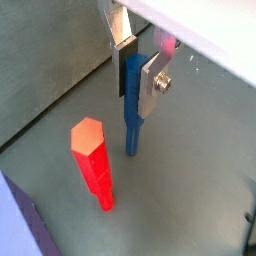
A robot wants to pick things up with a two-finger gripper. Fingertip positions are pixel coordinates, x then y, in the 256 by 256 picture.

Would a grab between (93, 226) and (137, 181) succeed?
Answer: No

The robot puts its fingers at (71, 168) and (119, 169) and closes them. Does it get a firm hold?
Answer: Yes

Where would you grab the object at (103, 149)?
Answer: [[68, 181], [122, 151]]

